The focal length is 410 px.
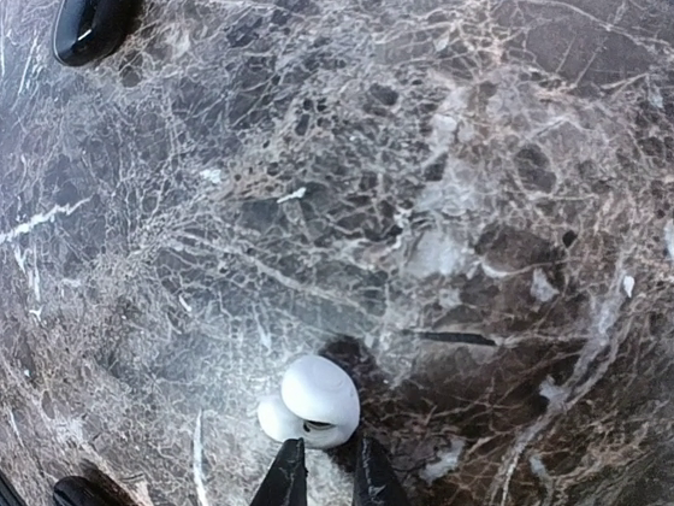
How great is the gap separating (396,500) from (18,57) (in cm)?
31.3

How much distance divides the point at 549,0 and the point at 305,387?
0.11 meters

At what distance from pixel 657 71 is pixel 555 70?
0.03 meters

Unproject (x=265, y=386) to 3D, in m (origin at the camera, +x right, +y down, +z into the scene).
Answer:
(-0.020, 0.037, 0.109)

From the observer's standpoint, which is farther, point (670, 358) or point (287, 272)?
point (287, 272)

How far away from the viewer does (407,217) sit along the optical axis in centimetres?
9.2

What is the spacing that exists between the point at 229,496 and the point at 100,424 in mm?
75

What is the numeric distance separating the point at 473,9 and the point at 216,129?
0.08 metres

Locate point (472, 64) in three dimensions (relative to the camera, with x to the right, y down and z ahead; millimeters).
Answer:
(31, -43, 84)

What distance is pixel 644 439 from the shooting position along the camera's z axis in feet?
0.22

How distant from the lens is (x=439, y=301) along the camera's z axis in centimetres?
8.9

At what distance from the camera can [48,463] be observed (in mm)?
182

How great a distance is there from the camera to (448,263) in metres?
0.09

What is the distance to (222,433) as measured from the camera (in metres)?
0.12

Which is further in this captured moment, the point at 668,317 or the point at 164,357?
the point at 164,357

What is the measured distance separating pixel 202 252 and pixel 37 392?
159 mm

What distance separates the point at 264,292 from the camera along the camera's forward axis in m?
0.11

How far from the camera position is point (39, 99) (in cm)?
17.4

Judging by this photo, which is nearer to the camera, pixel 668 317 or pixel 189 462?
pixel 668 317

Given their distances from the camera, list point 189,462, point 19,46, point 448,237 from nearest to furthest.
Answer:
point 448,237 < point 189,462 < point 19,46

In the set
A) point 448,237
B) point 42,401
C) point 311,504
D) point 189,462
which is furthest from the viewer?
point 42,401

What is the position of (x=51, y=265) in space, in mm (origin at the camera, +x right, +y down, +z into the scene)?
(-135, 6, 163)

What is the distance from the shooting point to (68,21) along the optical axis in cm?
12.3
